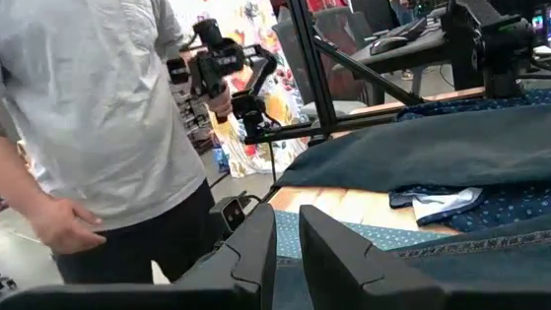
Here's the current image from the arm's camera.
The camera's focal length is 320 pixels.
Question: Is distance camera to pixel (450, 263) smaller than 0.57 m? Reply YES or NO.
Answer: YES

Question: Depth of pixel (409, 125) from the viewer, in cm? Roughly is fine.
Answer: 56 cm

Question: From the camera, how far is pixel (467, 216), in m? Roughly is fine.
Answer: 0.37 m

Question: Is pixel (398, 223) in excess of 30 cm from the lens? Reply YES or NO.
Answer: YES

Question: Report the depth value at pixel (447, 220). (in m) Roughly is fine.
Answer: 0.38 m

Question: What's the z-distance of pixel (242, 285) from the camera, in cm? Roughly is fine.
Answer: 6 cm

